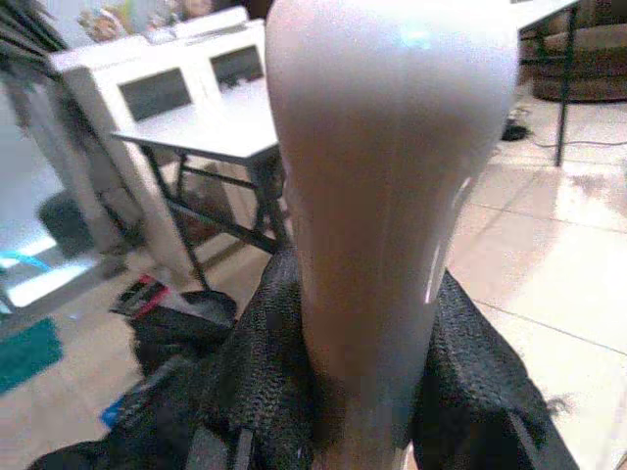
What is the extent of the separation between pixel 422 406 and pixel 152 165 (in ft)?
3.82

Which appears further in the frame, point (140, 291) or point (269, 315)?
point (140, 291)

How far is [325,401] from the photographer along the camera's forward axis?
64 mm

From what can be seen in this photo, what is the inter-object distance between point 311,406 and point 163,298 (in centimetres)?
102.1

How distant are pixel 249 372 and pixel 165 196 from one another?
1191mm

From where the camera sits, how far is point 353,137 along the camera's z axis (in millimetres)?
62

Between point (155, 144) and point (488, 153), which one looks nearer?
point (488, 153)

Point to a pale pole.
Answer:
(382, 197)

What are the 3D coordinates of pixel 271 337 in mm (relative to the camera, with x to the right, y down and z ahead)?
(-7, 16, 63)

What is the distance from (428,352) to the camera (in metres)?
0.06

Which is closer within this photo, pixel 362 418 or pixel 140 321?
pixel 362 418

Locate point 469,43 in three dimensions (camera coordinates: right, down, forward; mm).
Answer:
(23, -30, 60)

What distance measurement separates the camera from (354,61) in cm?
5.8

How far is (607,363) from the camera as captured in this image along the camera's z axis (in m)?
0.92

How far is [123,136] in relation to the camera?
1.00m

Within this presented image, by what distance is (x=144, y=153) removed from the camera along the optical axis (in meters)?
1.07

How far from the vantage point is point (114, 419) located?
85.9 centimetres
